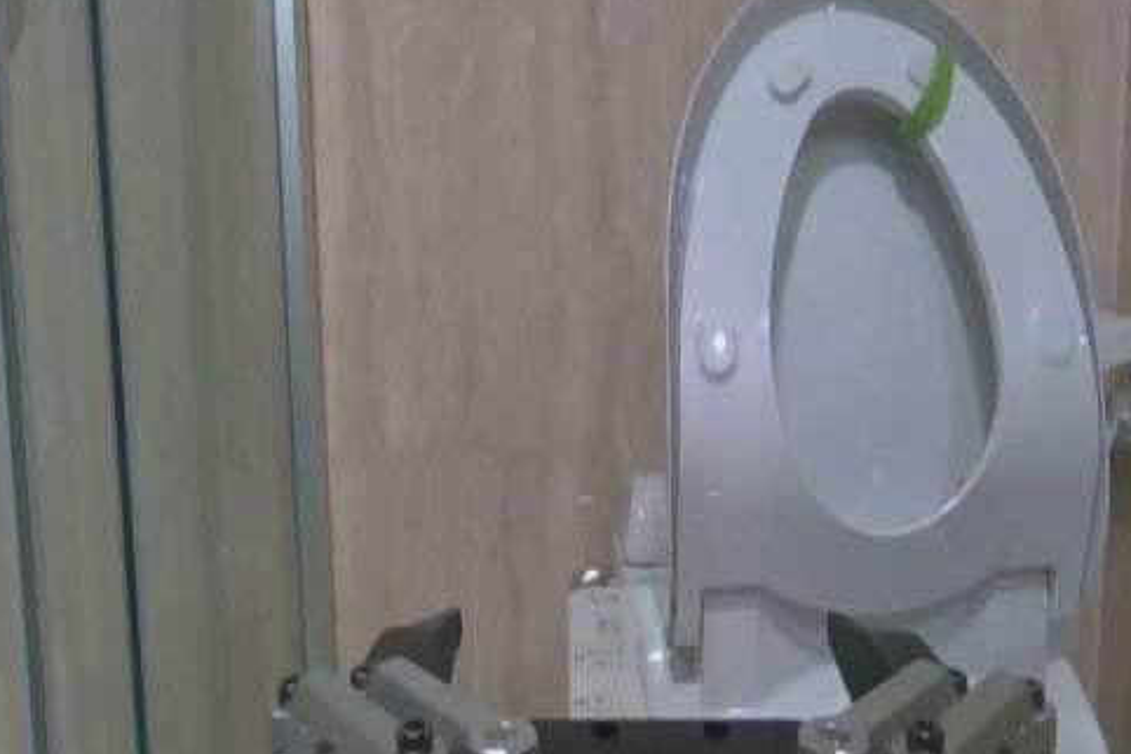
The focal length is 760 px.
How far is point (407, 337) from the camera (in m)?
0.967
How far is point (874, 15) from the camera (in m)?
0.736
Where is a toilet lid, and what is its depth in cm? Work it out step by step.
Position in the image: (888, 435)
Opposite edges: (669, 308), (1089, 298)
Size in the image = √((1089 − 669)² + (308 − 298)²) = 420 px
Actual size ≈ 37.5 cm
Depth = focal length × actual size ÷ size in the image = 760 × 37.5 ÷ 420 = 67.9 cm
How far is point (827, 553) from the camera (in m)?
0.614
